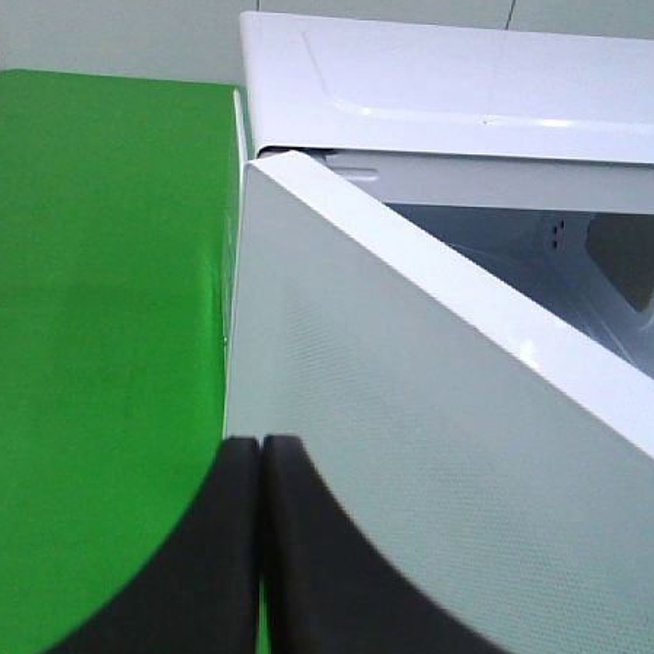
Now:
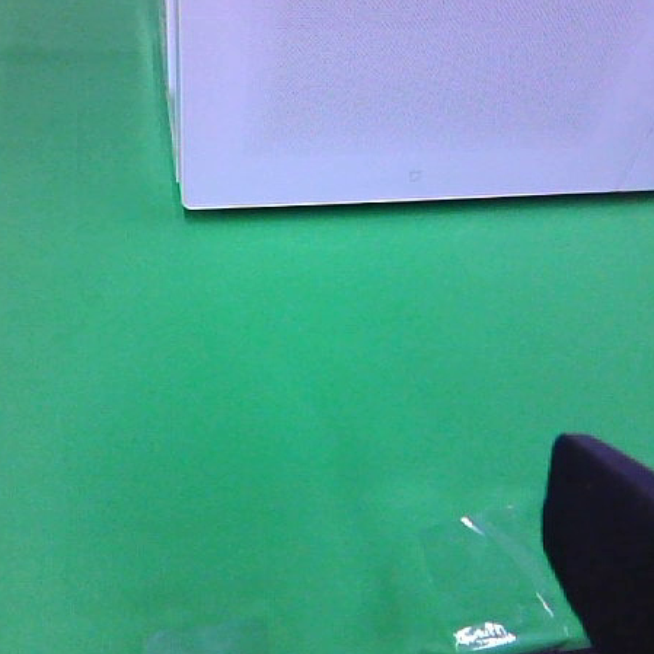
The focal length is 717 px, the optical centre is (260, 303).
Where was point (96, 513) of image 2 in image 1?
out of view
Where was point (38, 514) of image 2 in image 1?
out of view
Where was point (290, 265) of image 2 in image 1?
hidden
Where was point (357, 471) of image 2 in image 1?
out of view
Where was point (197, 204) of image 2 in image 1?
hidden
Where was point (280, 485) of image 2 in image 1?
out of view
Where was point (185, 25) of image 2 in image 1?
[257, 341]
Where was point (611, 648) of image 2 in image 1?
on the gripper
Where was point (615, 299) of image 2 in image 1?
out of view
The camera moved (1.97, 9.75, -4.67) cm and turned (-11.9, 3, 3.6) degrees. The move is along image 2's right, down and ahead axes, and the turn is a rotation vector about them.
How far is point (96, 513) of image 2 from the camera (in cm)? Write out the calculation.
Same point in image 1: out of view, so can't triangulate
Estimated depth ~ 36.1 cm
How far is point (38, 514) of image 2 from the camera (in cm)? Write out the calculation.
Same point in image 1: out of view, so can't triangulate
Estimated depth ~ 35.9 cm
